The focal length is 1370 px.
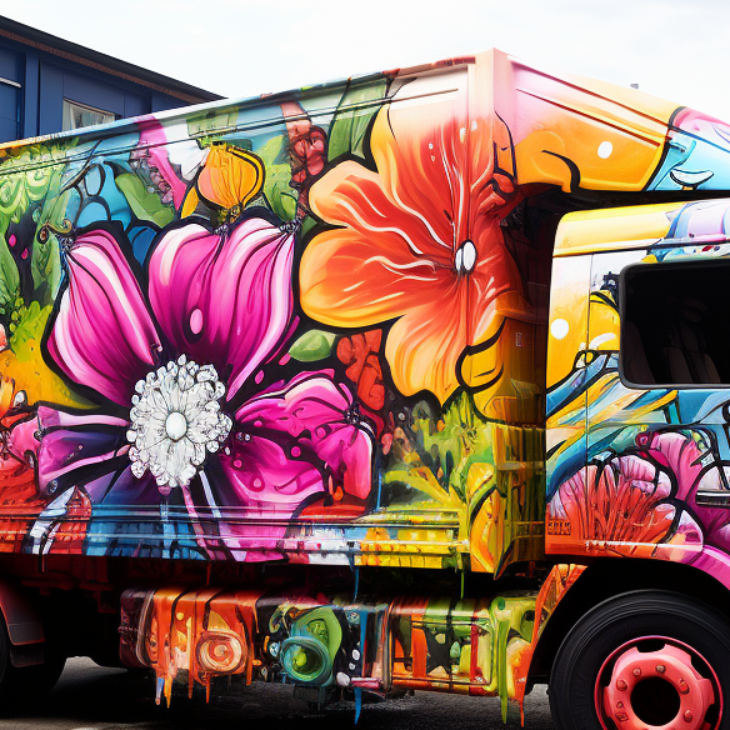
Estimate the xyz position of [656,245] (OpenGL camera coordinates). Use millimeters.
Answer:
(1391, 569, -6505)

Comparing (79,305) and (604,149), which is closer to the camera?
(604,149)

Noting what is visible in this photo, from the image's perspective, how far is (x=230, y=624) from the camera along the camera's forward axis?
7588 mm

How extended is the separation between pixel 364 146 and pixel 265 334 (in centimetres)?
115

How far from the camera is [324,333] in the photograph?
7.29 meters

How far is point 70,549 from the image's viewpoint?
8.16 m

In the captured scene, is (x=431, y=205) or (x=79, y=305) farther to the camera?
(x=79, y=305)

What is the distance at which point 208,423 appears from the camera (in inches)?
302

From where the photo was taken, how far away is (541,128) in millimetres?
6906

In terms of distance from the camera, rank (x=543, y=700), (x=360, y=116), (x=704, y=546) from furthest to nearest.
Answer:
(x=543, y=700) > (x=360, y=116) > (x=704, y=546)

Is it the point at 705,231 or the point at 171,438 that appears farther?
the point at 171,438

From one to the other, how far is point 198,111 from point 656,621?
3911 millimetres

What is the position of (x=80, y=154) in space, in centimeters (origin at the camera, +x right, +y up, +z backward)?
(-173, 128, -840)

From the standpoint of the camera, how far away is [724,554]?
6.12m

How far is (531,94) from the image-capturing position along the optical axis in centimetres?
694

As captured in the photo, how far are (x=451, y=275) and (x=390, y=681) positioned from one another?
2077 mm

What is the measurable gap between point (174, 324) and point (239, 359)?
1.67ft

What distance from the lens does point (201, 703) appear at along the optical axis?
9.53 m

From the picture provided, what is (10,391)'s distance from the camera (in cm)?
857

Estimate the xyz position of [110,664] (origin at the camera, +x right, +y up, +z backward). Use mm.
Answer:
(-1680, -1978, -9062)

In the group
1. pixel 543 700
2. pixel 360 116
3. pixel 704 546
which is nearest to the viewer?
pixel 704 546

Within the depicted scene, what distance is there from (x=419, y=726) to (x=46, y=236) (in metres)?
3.84

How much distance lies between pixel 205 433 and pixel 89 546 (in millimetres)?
1086
